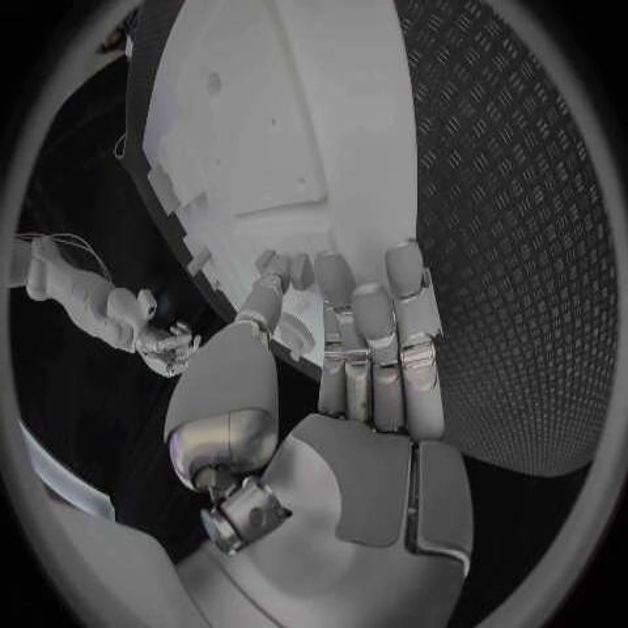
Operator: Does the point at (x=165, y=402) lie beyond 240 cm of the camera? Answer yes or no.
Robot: no
